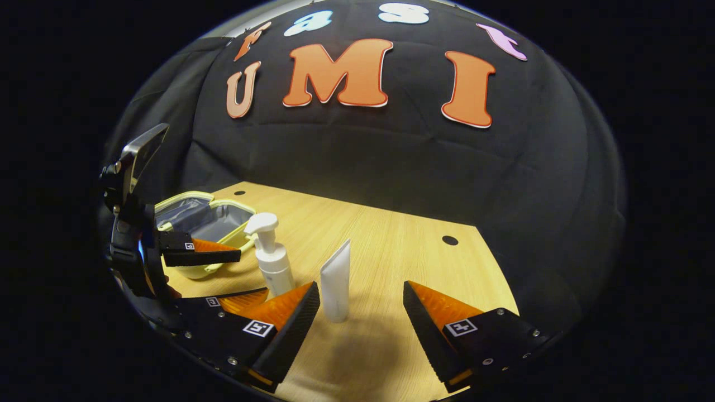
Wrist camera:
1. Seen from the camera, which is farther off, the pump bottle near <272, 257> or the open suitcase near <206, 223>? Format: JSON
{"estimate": "open suitcase"}
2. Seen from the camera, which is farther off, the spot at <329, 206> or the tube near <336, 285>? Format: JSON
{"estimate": "spot at <329, 206>"}
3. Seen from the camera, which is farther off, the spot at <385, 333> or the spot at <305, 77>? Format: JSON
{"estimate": "spot at <305, 77>"}
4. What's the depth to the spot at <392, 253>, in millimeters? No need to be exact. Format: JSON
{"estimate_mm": 405}
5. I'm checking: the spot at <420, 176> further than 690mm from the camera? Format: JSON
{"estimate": false}
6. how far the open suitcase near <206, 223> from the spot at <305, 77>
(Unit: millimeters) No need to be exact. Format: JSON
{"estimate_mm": 581}
